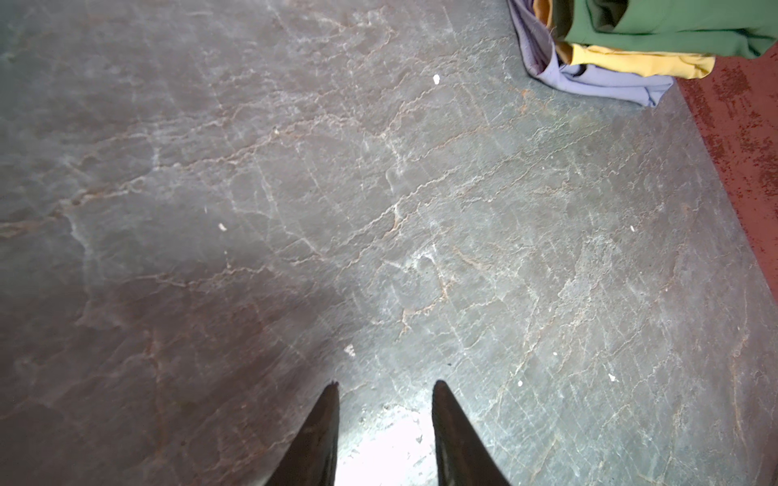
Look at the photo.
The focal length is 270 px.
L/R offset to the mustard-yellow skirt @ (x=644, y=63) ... Right: 25.0 cm
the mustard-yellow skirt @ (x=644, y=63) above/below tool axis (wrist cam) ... Up: 11.3 cm
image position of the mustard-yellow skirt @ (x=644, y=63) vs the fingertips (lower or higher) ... Higher
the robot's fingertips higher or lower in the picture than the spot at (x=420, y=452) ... Higher
